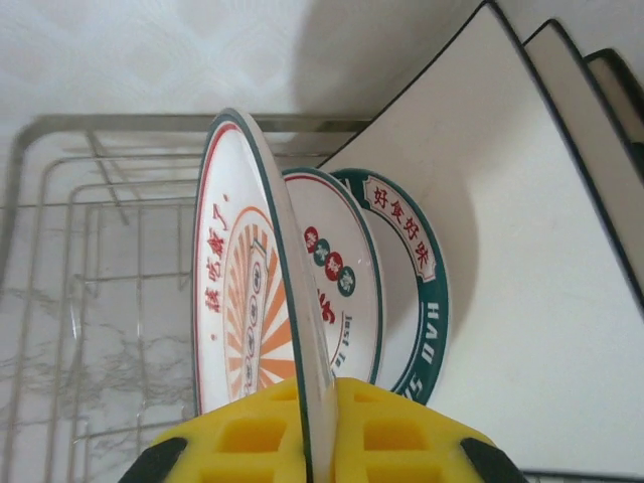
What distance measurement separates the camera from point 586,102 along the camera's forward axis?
184 millimetres

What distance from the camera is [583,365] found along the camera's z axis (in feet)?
0.521

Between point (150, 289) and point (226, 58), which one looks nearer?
point (226, 58)

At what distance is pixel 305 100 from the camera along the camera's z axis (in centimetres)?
27.4

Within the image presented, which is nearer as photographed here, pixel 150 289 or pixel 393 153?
pixel 393 153

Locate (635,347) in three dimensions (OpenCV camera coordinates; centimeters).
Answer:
(11.5, 3.8, 14.3)

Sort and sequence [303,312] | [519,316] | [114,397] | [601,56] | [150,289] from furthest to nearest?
1. [150,289]
2. [114,397]
3. [601,56]
4. [519,316]
5. [303,312]

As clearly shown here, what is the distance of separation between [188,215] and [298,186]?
14.7cm

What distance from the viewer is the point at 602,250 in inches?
6.12

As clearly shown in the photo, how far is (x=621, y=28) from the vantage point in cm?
26.0

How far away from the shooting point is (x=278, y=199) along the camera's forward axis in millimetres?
75

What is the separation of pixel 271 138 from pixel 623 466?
0.270 m

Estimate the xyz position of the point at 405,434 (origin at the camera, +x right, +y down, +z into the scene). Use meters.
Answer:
(0.015, 0.034, 0.070)

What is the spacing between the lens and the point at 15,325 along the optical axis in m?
0.299

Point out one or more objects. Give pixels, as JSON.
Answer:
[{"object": "small round plate", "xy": [247, 292]}, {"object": "wire dish rack", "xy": [101, 202]}]

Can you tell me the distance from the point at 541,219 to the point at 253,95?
0.188m

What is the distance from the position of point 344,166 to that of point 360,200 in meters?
0.048

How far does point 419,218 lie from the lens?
207 mm
